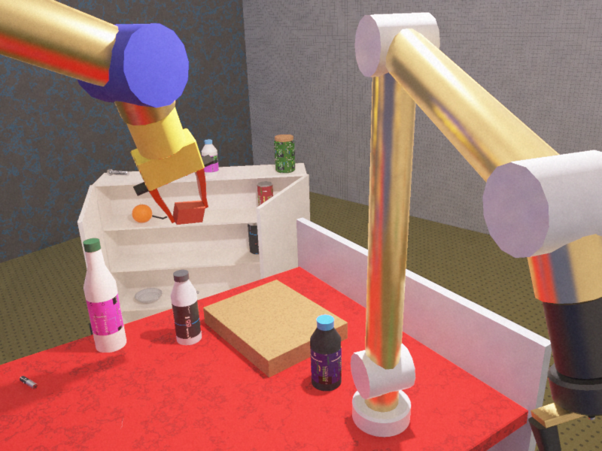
Measured from the camera, the box at (269, 325) is 107.3 cm away.
Between the spot at pixel (197, 228) and the bottle at (185, 309), the nearer to the camera turns out to be the bottle at (185, 309).
When the spot at pixel (428, 54) and the spot at pixel (188, 337) are compared by distance to the camera, the closer is the spot at pixel (428, 54).
The spot at pixel (306, 319) appears at a camera distance of 109.2 cm.
The straight-line distance between the bottle at (185, 309) and the box at (269, 325) is 17.0 cm.
Out of the spot at pixel (150, 234) and the spot at pixel (418, 362), closest to the camera is the spot at pixel (418, 362).
As far as I can tell, the spot at pixel (339, 329) is 106.5 cm from the camera.
